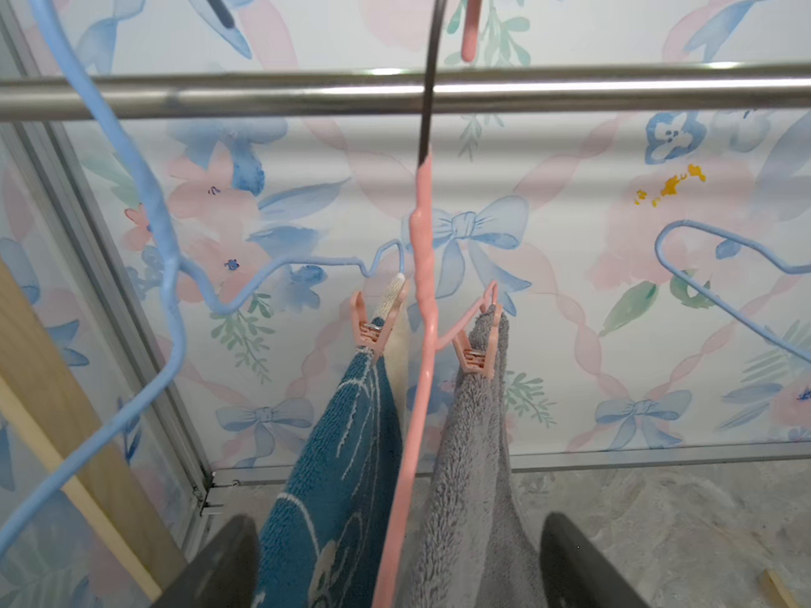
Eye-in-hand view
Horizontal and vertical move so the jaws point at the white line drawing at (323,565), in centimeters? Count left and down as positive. (4.0, 13.3)
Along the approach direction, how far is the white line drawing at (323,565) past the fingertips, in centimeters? 7.4
